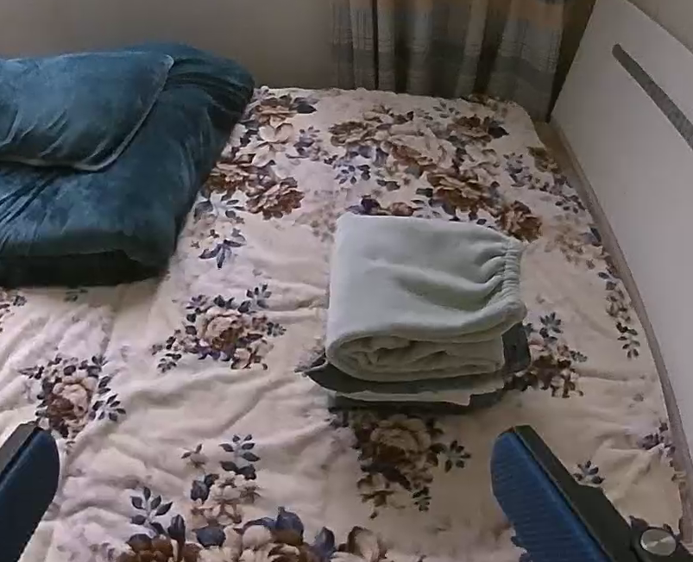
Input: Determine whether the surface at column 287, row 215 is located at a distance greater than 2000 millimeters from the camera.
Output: No.
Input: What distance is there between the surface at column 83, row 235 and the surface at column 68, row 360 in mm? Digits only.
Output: 246
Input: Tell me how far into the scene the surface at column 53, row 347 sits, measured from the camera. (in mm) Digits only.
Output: 859
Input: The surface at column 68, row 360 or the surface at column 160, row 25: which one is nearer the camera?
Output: surface at column 68, row 360
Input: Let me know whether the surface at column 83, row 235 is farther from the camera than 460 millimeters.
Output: Yes.
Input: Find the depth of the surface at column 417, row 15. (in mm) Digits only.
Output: 1465
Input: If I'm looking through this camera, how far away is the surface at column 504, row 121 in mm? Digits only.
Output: 1487
